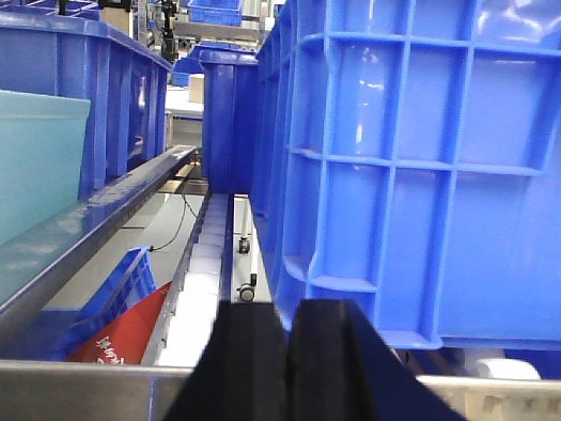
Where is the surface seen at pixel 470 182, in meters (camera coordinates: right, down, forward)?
(0.084, -0.013, 0.234)

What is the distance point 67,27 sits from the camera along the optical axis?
46.0 centimetres

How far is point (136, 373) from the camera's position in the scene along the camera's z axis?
19.9 centimetres

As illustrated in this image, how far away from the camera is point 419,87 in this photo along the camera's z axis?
0.224 m

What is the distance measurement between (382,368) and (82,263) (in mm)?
275

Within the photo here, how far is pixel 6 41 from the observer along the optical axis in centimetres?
46.0

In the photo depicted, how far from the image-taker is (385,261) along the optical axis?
24.0 centimetres

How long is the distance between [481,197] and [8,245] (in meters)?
0.247

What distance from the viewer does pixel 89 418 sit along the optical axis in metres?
0.195

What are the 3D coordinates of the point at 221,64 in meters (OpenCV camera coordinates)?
(-0.071, -0.177, 0.638)

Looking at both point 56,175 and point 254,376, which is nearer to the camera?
point 254,376

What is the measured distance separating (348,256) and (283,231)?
48mm

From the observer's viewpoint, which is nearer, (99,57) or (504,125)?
(504,125)

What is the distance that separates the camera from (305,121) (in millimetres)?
253

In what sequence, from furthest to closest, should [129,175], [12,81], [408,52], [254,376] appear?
[129,175], [12,81], [408,52], [254,376]

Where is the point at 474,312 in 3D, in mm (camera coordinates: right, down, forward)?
(91, 48, 252)

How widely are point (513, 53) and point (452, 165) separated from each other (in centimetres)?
5.2

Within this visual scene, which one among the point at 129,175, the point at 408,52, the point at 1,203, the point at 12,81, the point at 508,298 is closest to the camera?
the point at 408,52

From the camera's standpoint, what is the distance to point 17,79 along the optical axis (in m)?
0.470

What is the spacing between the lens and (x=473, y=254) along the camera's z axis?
0.800 feet

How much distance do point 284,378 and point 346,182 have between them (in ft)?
0.510

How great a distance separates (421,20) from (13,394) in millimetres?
211

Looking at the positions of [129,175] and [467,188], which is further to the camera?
[129,175]
